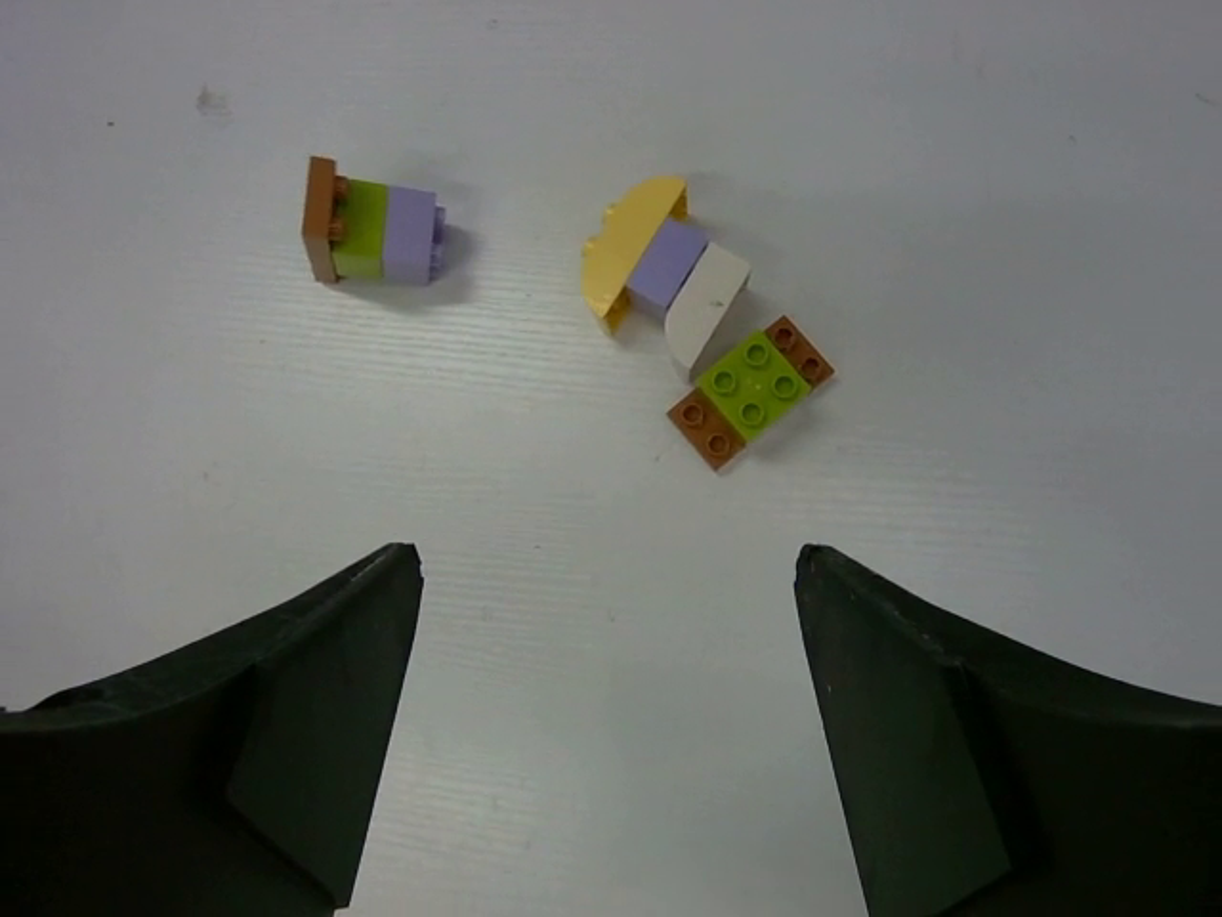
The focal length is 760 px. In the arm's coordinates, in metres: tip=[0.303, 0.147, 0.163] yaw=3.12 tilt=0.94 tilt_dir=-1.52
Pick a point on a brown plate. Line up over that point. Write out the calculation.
Brown plate: pixel (707, 430)
Going straight down, the gripper lands at: (653, 539)
Gap right in the image ≈ 0.023 m
Gap up in the image ≈ 0.044 m
Image right, in the arm's axes = (cos(yaw), sin(yaw)) = (cos(3.12), sin(3.12)) = (-1.000, 0.022)
Image up, in the arm's axes = (-sin(yaw), cos(yaw)) = (-0.022, -1.000)
Move = gap right × image right + gap up × image up = 0.023 × (-1.000, 0.022) + 0.044 × (-0.022, -1.000) = (-0.024, -0.043) m
Goal = tip + move = (0.303, 0.147) + (-0.024, -0.043) = (0.279, 0.104) m
Length of the move = √((-0.024)² + (-0.043)²) = 0.049 m
Already lined up (within 0.02 m)? 0.049 ≥ 0.02, so no
